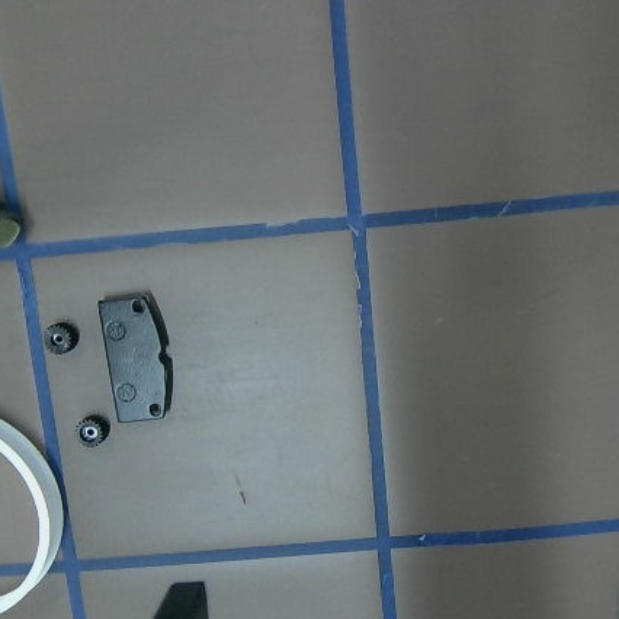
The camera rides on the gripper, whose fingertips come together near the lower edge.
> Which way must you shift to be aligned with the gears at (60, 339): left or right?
left
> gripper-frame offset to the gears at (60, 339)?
8.9 in to the left; 1.2 in up; 12.8 in forward
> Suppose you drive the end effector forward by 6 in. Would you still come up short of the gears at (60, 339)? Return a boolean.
true
